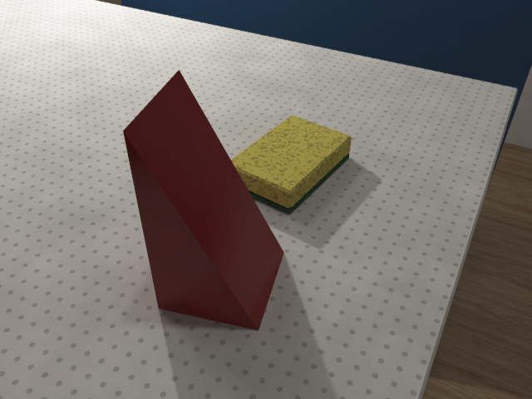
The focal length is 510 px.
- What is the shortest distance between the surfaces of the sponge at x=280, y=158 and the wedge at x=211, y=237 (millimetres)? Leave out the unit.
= 44
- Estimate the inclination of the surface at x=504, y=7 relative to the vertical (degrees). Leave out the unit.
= 0
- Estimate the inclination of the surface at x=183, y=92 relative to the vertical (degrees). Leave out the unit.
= 27
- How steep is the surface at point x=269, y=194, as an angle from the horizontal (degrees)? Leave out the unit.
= 89
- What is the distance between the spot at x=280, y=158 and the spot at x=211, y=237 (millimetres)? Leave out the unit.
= 157
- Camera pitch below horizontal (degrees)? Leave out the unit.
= 39
